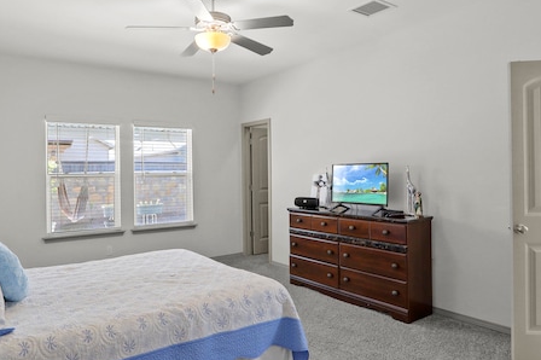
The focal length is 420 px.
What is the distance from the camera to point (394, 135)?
14.4ft

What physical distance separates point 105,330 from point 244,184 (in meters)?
4.63

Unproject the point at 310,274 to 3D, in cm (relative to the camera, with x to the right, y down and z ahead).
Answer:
(44, 105, 482)

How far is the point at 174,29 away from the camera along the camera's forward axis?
401cm

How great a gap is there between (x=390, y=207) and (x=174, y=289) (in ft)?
8.53

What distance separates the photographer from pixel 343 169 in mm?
4726

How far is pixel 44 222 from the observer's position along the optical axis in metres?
4.99

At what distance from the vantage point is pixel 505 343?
3378 mm

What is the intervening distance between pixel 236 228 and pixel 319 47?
3.13 metres

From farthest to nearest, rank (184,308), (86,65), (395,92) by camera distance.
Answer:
(86,65) → (395,92) → (184,308)

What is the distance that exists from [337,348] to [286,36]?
9.73ft

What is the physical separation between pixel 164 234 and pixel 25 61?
2.80 metres

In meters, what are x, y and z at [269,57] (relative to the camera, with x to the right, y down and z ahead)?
(-0.01, -1.50, 5.09)

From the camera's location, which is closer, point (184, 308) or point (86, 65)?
point (184, 308)

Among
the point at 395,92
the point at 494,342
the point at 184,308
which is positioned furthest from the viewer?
the point at 395,92

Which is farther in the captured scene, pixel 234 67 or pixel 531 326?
pixel 234 67

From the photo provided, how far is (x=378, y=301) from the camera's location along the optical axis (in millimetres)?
4072

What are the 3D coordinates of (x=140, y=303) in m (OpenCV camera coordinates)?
(-0.72, 0.68, 2.34)

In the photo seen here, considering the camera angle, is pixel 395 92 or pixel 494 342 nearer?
pixel 494 342

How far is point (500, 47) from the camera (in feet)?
11.6

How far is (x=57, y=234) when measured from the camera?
5044 millimetres

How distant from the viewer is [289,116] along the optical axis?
5.73m

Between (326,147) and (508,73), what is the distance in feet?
8.04
